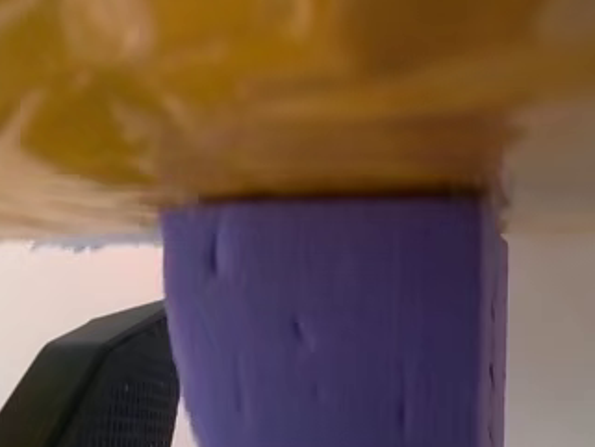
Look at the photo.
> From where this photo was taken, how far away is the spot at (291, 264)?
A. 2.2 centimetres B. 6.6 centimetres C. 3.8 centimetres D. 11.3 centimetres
B
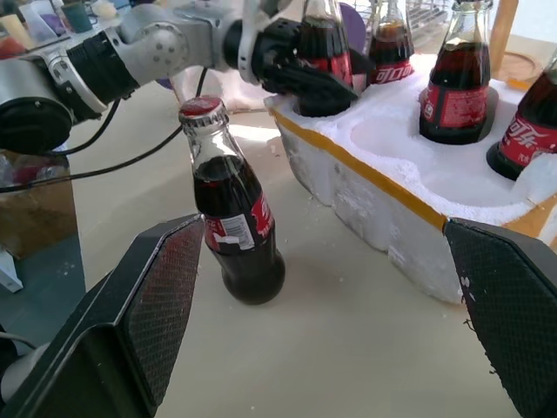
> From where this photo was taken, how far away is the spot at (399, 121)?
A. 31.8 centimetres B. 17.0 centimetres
A
